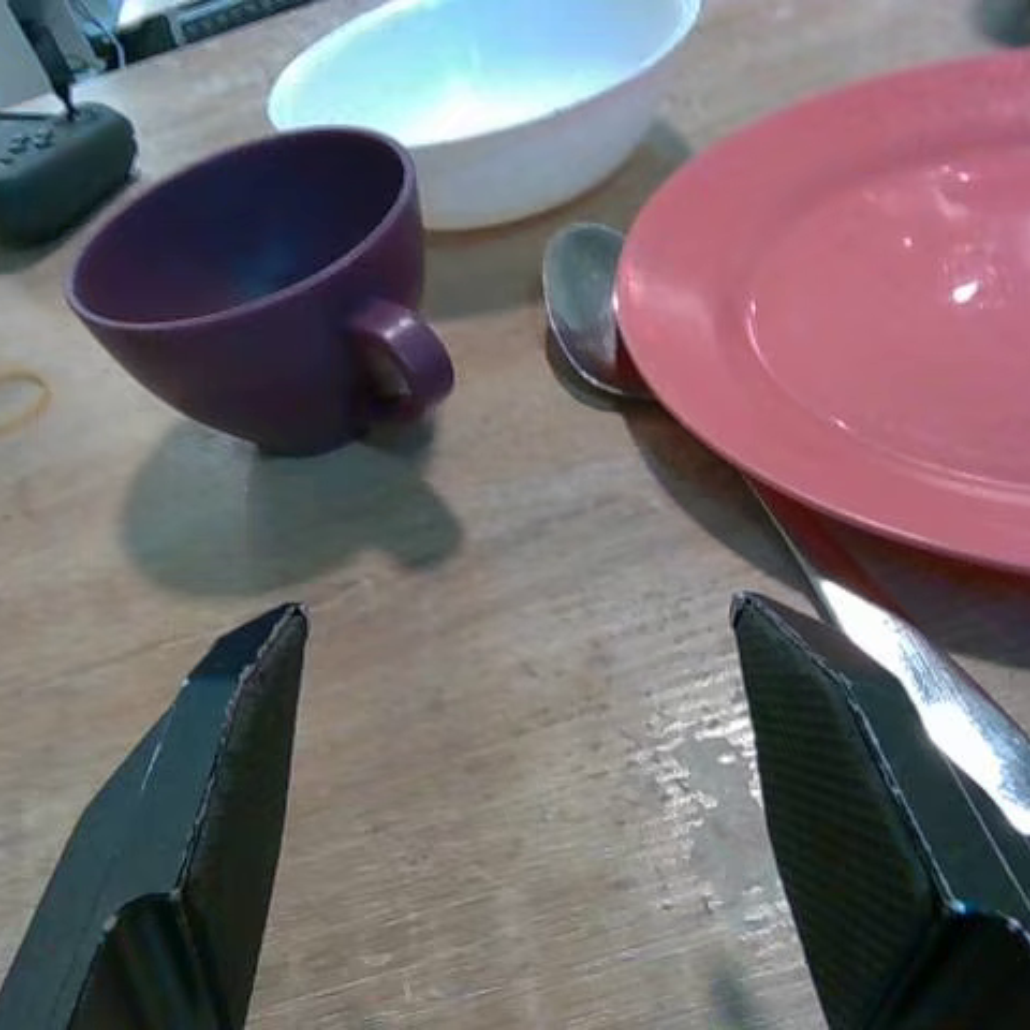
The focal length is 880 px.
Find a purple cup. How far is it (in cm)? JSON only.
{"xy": [226, 320], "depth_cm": 20.0}
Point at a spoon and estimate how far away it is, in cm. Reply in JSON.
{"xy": [970, 728], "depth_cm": 15.7}
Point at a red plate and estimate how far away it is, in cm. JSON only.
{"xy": [870, 290], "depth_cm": 24.2}
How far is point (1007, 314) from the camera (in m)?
0.223
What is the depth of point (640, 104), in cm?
28.6
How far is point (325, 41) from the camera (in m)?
0.368
